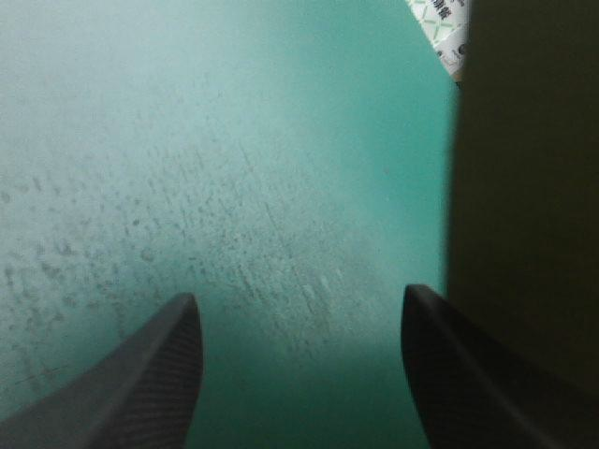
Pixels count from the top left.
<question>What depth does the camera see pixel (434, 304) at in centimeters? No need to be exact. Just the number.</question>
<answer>10</answer>
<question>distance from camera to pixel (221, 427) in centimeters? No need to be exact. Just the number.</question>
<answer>30</answer>
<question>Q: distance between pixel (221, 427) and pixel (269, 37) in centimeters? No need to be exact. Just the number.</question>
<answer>40</answer>
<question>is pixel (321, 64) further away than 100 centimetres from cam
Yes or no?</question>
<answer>No</answer>
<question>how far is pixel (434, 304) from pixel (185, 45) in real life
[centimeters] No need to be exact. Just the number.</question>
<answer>40</answer>
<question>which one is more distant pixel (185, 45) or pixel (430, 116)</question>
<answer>pixel (430, 116)</answer>
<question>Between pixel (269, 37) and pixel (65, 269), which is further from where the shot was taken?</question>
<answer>pixel (269, 37)</answer>
